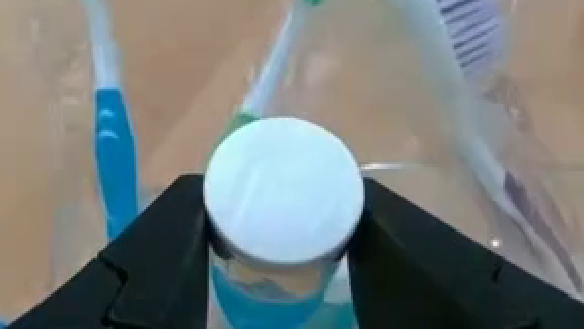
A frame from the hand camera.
Q1. Looking at the picture, what's the actual width of the white cap near x=284, y=181?
A. 2.2 cm B. 1.1 cm C. 0.5 cm D. 4.6 cm
A1. A

